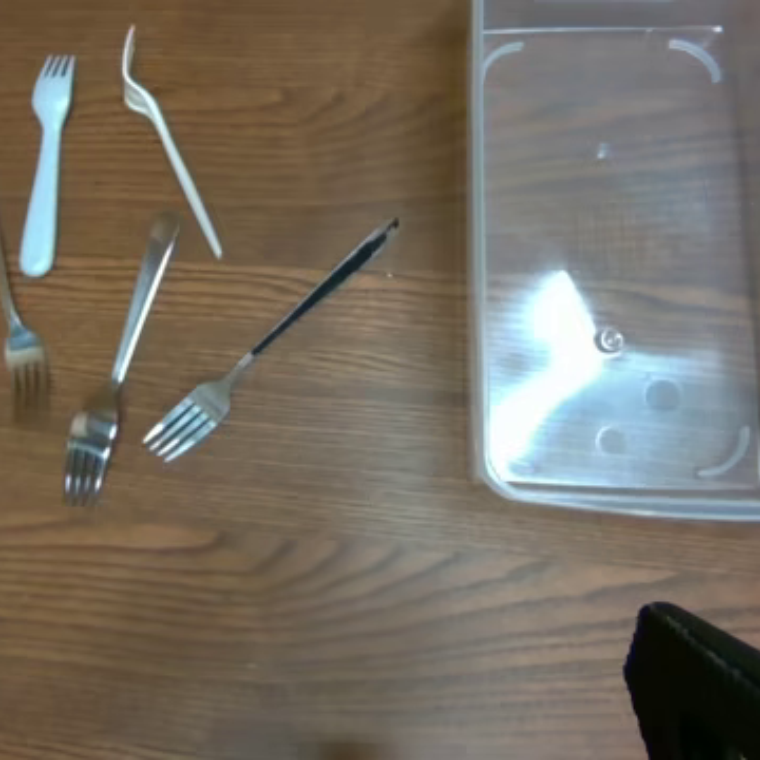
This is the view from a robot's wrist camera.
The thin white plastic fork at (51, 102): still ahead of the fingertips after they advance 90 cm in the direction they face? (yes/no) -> no
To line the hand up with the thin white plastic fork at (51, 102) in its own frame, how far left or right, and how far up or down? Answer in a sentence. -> In the end effector's frame, pointing the fingers straight at the thin white plastic fork at (51, 102) calls for a shift of 6.5 in to the left and 1.6 in up.
